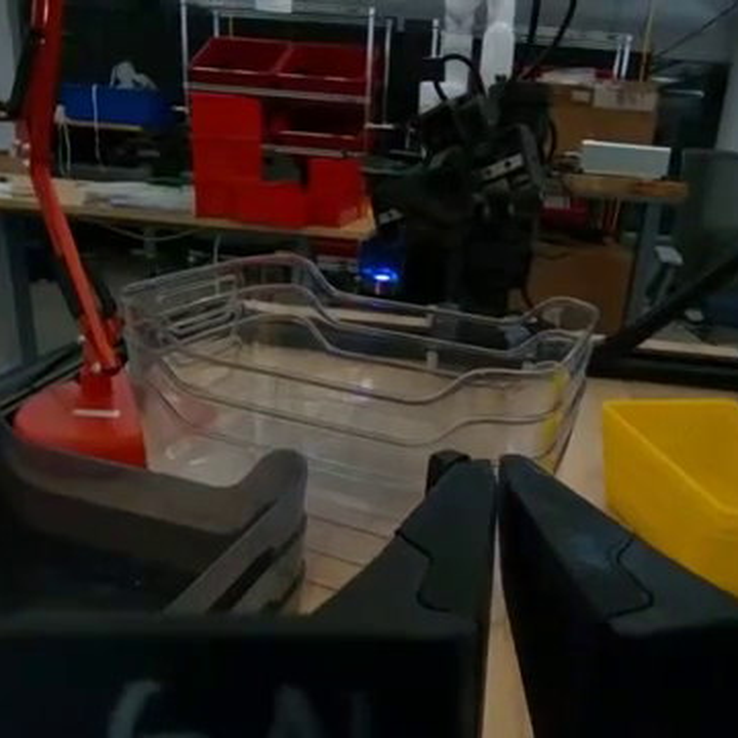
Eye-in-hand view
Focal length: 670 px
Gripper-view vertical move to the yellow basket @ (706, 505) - Down
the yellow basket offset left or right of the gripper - Right 0.137 meters
